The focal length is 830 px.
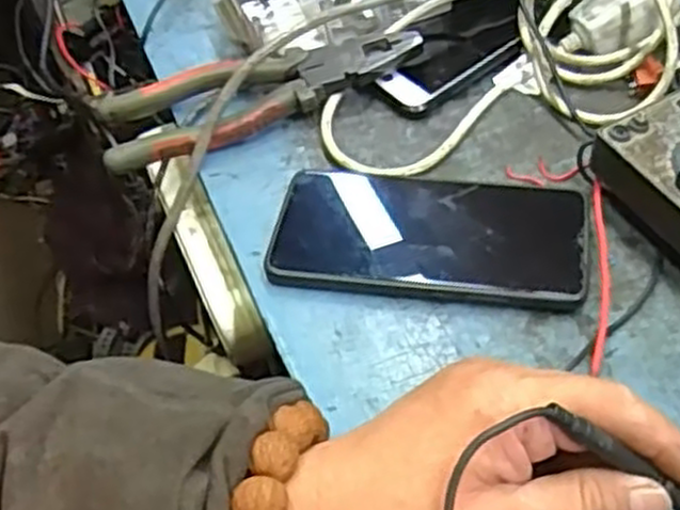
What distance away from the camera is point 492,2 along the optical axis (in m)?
0.539

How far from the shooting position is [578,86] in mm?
511

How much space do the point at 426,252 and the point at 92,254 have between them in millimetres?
1026

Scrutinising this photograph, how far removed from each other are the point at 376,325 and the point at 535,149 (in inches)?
6.06

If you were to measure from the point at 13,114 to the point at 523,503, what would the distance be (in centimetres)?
159.5

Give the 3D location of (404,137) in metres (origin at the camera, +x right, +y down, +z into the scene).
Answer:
(0.038, -0.071, 0.494)

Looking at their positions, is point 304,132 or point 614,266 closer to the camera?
point 614,266

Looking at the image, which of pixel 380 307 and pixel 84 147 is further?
pixel 84 147

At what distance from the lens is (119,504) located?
0.292m

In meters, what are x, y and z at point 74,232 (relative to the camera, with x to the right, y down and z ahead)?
(-0.427, -0.038, 1.395)

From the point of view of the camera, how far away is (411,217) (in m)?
0.437

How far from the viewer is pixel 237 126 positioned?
49.5cm

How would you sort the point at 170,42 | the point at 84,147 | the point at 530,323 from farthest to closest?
1. the point at 84,147
2. the point at 170,42
3. the point at 530,323

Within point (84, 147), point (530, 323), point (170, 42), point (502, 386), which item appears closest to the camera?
point (502, 386)

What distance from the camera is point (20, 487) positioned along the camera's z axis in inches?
12.52

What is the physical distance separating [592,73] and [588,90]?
0.012 meters

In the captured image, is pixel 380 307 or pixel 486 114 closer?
pixel 380 307

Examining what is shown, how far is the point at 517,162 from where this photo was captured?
0.473m

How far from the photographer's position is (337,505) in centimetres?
28.3

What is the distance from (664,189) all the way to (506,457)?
0.184 metres

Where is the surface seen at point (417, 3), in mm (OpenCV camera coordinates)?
(51, -165, 538)

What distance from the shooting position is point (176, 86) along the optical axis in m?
0.515
